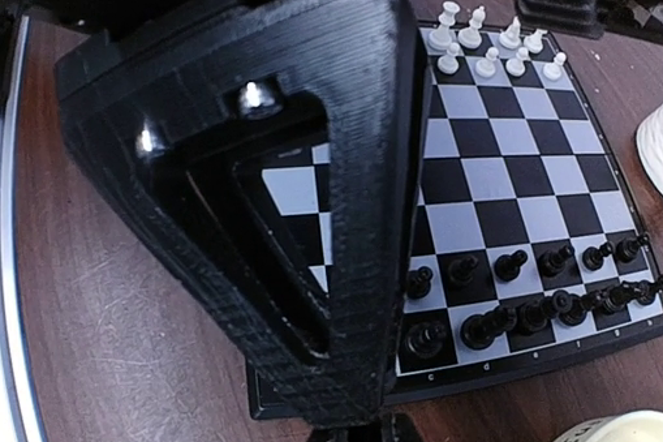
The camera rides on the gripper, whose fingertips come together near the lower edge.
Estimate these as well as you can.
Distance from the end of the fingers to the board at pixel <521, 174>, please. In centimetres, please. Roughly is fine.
23 cm.
